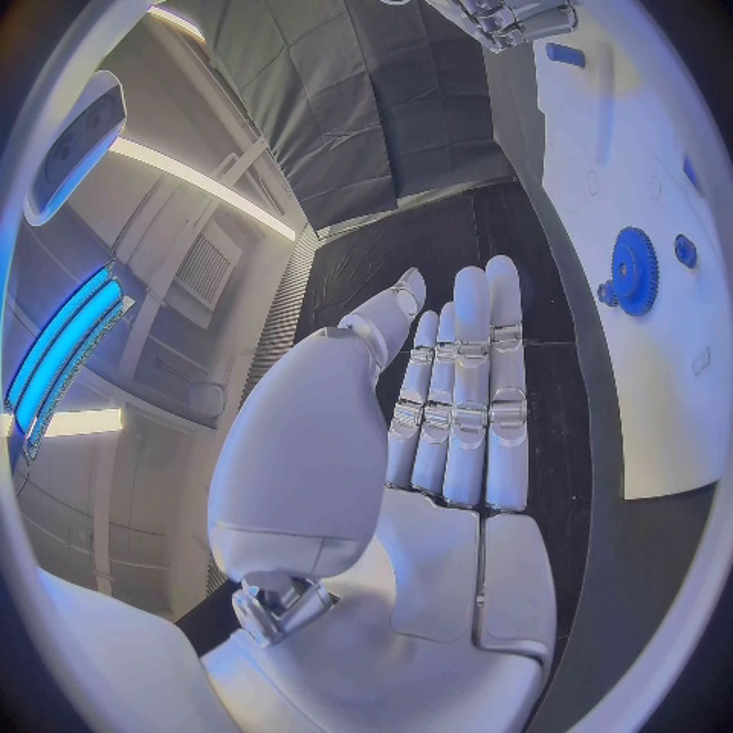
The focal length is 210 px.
Query: How far does the spot at pixel (x=364, y=272) lie from the point of view of this shot?
1. 357.9 cm
2. 103.4 cm
3. 665.8 cm
4. 192.4 cm
Result: 2. 103.4 cm
Query: What's the range from the camera to the spot at pixel (x=405, y=158)?
1. 141.9 cm
2. 84.7 cm
Result: 2. 84.7 cm
Query: depth from camera for the spot at pixel (x=403, y=168)
1. 131.2 cm
2. 90.1 cm
3. 191.0 cm
4. 278.1 cm
Result: 2. 90.1 cm
Query: Estimate the distance between the camera and the spot at pixel (x=251, y=339).
1. 76.4 cm
2. 250.6 cm
3. 138.4 cm
Result: 3. 138.4 cm
Query: Which sits in front relative to the camera, the spot at pixel (x=254, y=257) or the spot at pixel (x=402, y=211)?
1. the spot at pixel (x=254, y=257)
2. the spot at pixel (x=402, y=211)
Result: 2. the spot at pixel (x=402, y=211)
